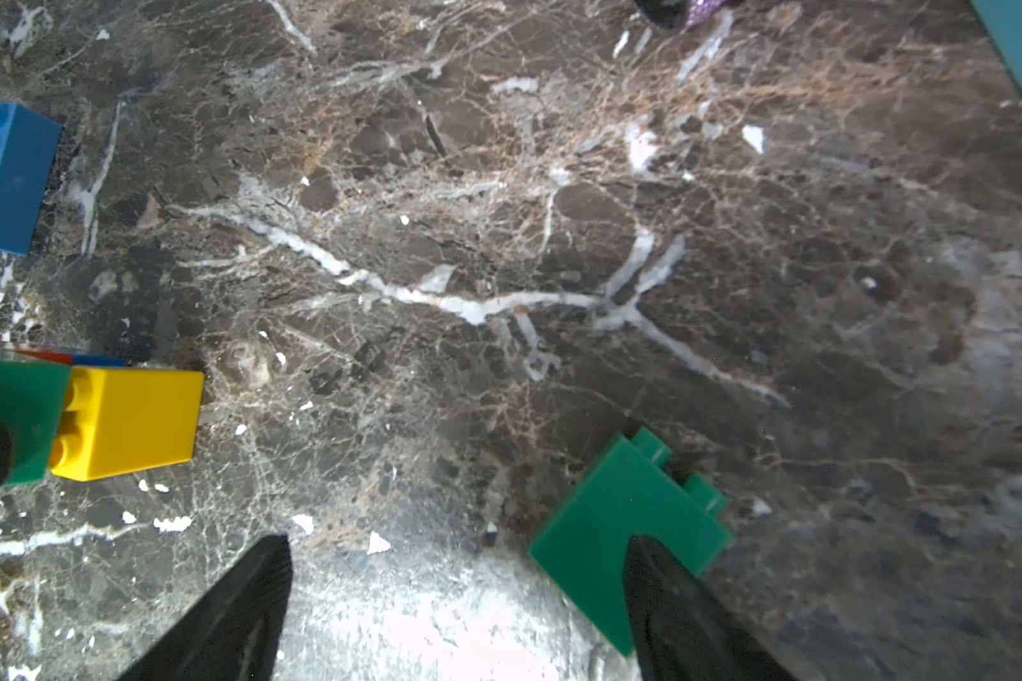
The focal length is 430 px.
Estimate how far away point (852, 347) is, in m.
0.113
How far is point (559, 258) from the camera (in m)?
0.138
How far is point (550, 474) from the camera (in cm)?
13.0
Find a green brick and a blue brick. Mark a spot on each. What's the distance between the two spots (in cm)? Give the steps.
Green brick: pixel (627, 501), depth ≈ 10.9 cm
Blue brick: pixel (2, 153), depth ≈ 19.5 cm
Gap across the image ≈ 27.3 cm
Depth gap = 19.5 - 10.9 = 8.6 cm
Distance = sqrt(gap across the image^2 + depth gap^2) = sqrt(27.3^2 + 8.6^2) = 28.6 cm
